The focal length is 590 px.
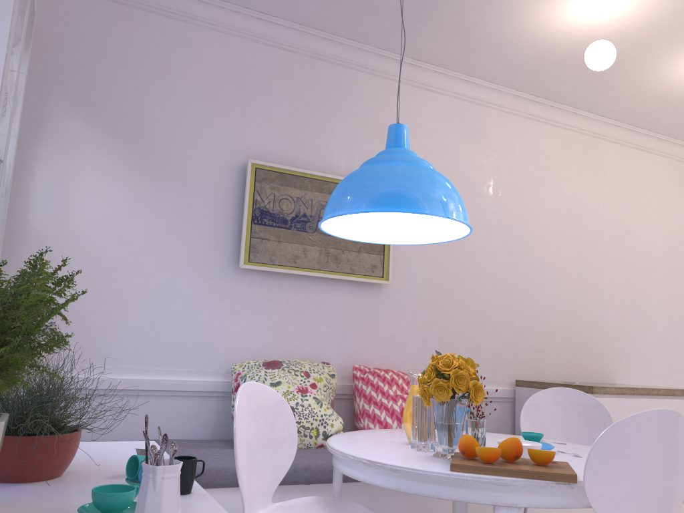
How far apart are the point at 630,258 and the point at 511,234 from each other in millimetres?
1239

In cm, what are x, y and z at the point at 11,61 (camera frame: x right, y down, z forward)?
(-123, -73, 220)

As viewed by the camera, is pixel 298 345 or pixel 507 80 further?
pixel 507 80

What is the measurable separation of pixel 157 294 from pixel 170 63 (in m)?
1.30

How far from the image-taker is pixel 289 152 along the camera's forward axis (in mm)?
3571

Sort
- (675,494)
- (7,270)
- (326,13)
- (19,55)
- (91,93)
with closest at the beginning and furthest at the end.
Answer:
(675,494) → (19,55) → (7,270) → (91,93) → (326,13)

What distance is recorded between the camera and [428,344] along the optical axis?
383cm

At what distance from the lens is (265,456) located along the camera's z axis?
2.00 m

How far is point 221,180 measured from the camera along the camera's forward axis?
336 centimetres

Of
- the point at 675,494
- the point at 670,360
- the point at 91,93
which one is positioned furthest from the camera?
the point at 670,360

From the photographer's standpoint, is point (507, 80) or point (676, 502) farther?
point (507, 80)

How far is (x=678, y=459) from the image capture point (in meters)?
1.69

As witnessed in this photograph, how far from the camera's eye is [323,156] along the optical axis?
3669mm

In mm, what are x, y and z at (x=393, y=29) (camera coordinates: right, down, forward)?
(317, -1393, 3627)

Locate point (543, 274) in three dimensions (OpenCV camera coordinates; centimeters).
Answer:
(148, 13, 434)

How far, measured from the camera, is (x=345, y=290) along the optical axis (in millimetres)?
3615

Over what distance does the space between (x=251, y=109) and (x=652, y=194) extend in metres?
3.50

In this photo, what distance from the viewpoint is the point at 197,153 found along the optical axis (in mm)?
3323

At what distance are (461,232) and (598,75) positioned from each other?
2.52m

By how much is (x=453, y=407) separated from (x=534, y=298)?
256 cm

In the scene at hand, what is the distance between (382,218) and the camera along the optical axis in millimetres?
2454

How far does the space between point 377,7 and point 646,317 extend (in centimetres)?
325
